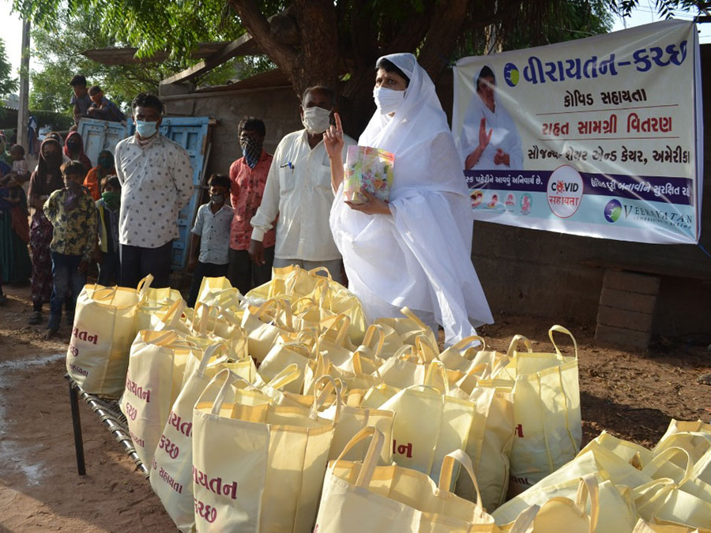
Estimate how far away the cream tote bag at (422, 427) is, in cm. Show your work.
Endpoints: (379, 408), (469, 441)
True span ≈ 23.7 cm
Apparent span = √((469 − 379)² + (441 − 408)²) = 96 px
Focal length ≈ 720 px
Depth = focal length × true span / apparent span = 720 × 23.7 / 96 = 177.8 cm
